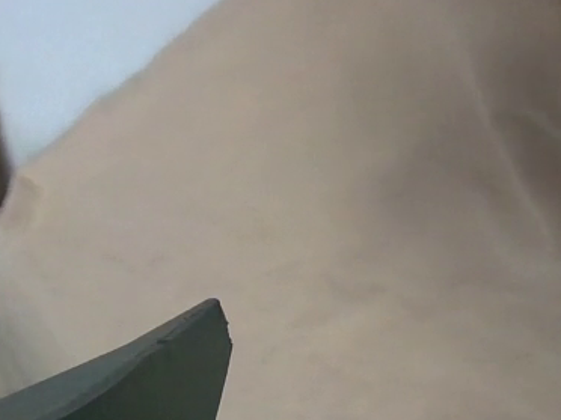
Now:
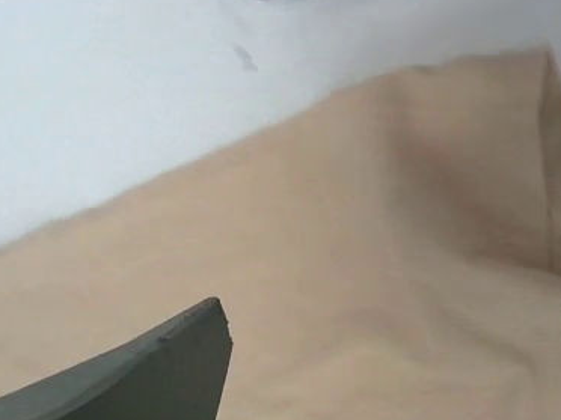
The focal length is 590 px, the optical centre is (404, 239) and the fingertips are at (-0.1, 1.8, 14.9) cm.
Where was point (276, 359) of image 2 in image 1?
[355, 238]
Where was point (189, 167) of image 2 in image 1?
[228, 2]
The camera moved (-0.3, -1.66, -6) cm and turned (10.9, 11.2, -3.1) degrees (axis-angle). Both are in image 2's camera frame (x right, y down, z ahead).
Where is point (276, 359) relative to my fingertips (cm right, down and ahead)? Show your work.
Same point in image 1: (355, 238)
Lens distortion: small
Without the rotation = (355, 238) rotated by (-10.9, -11.2, 3.1) degrees = (230, 348)
Parallax in x = 230 - 276 = -46 px
Pixels from centre = 230 - 404 = -174 px
Depth = (focal length · move right - pixels from centre · move ahead) / parallax = (590 · (-0.3) - (-174) · (-6)) / (-46) = (-177 - 1044) / (-46) = -1221 / (-46) = 26.5 cm
Right of the camera = (x - centre x) · depth / focal length = (276 - 404) · 26.5 / 590 = -5.7 cm
Down from the camera = (y - centre y) · depth / focal length = (359 - 239) · 26.5 / 590 = 5.4 cm
From the fingertips = (right, down, depth) - fingertips = (-5.7, 5.4, 26.5) - (-0.1, 1.8, 14.9) = (-5.6, 3.6, 11.6) cm
Would closing now pinch that exact spot? no
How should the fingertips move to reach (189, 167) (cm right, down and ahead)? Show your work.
Same point in image 1: (228, 2)
Lens distortion: small
Without the rotation = (228, 2) rotated by (-10.9, -11.2, 3.1) degrees = (119, 99)
Parallax in x = 119 - 189 = -70 px
Pixels from centre = 119 - 404 = -285 px
Depth = (focal length · move right - pixels from centre · move ahead) / parallax = (590 · (-0.3) - (-285) · (-6)) / (-70) = (-177 - 1710) / (-70) = -1887 / (-70) = 27.0 cm
Right of the camera = (x - centre x) · depth / focal length = (189 - 404) · 27.0 / 590 = -9.8 cm
Down from the camera = (y - centre y) · depth / focal length = (167 - 239) · 27.0 / 590 = -3.3 cm
From the fingertips = (right, down, depth) - fingertips = (-9.8, -3.3, 27.0) - (-0.1, 1.8, 14.9) = (-9.7, -5.1, 12.1) cm
Would closing now pinch that exact spot? no
